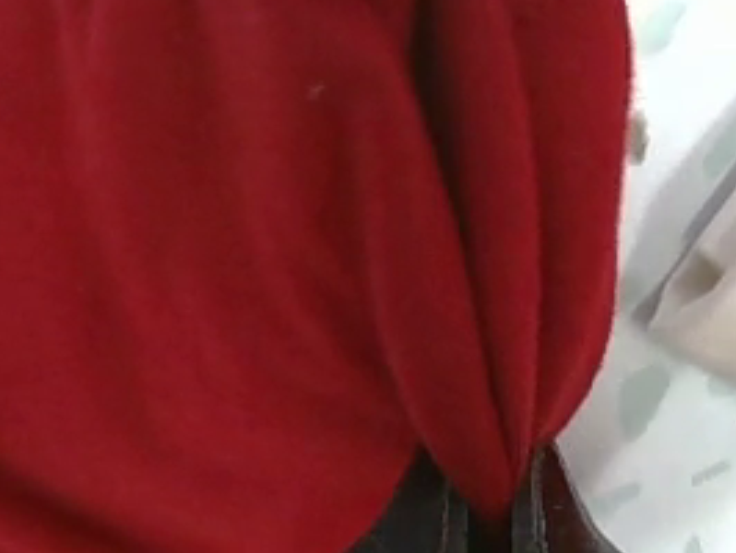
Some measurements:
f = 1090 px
Distance to the spot at (17,344) exceeds distance to the spot at (460,194) by how much, in inches? Digits only.
Answer:
1.5
I want to know how far the spot at (665,250) is from the camera. Answer in inches. Digits only.
Answer:
9.8
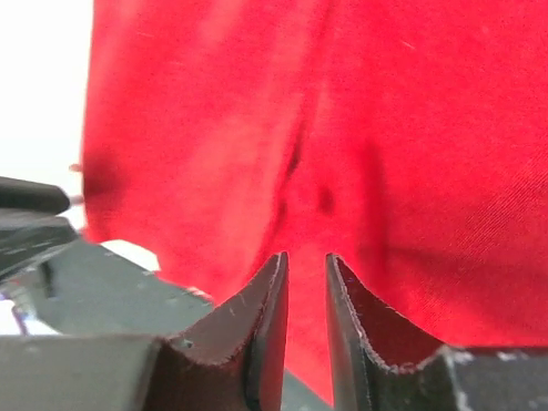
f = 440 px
Distance to the spot at (139,79) exceeds distance to the spot at (284,122) by how much, in inches? Digits only.
Answer:
1.5
I want to know how far the spot at (406,170) is from the camera. Answer in inches. Digits only.
Answer:
5.8
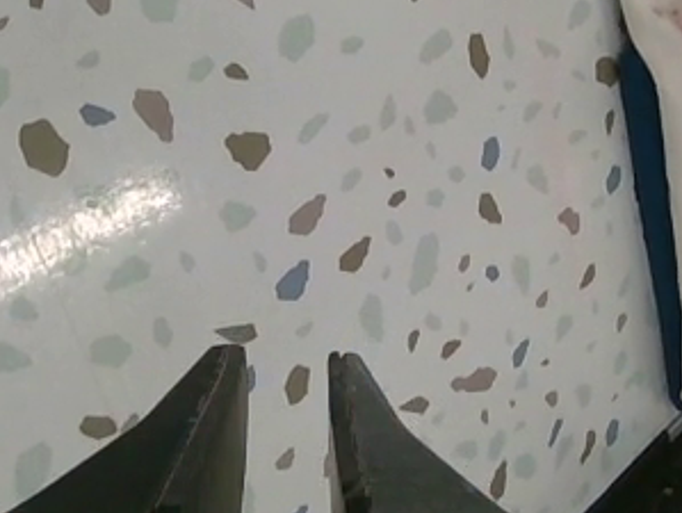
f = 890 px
Distance to the spot at (674,245) exceeds distance to the spot at (151,306) by how much, in inches? Digits only.
Answer:
7.1
I want to know how far the spot at (325,363) is from the camera. Answer in inches. Digits only.
Answer:
14.5
